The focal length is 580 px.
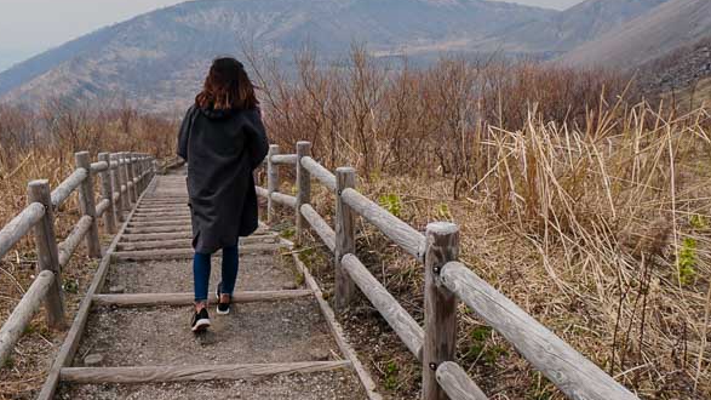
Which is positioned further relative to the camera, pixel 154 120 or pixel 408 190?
pixel 154 120

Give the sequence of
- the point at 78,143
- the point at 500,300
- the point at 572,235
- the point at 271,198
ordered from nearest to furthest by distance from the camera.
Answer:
the point at 500,300 → the point at 572,235 → the point at 271,198 → the point at 78,143

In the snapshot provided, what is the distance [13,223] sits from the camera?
312 centimetres

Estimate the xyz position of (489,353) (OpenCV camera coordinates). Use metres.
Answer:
(0.65, 0.77, 3.37)

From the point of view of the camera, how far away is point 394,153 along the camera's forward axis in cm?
765

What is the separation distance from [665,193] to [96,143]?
591 inches

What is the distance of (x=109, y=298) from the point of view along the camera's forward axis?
4.21 metres

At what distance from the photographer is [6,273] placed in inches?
173

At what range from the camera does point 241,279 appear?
5256 millimetres

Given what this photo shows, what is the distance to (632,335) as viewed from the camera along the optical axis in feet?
10.5

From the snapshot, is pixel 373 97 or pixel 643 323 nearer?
pixel 643 323

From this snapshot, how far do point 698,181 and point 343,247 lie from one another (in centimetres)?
403

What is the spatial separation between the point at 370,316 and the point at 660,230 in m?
1.90

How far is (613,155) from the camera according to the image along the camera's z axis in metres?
4.85

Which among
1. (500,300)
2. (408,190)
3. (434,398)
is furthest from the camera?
(408,190)

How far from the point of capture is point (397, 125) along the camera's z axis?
25.4 ft

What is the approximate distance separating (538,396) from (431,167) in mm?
4578

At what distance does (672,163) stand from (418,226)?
1769 mm

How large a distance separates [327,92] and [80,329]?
17.3 feet

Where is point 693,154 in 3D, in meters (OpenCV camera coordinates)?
(3.86, -0.61, 7.72)

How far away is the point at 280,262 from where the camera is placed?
18.4ft

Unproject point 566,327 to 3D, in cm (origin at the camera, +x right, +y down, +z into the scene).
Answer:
(102, 62, 334)

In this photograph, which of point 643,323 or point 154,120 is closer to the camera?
point 643,323
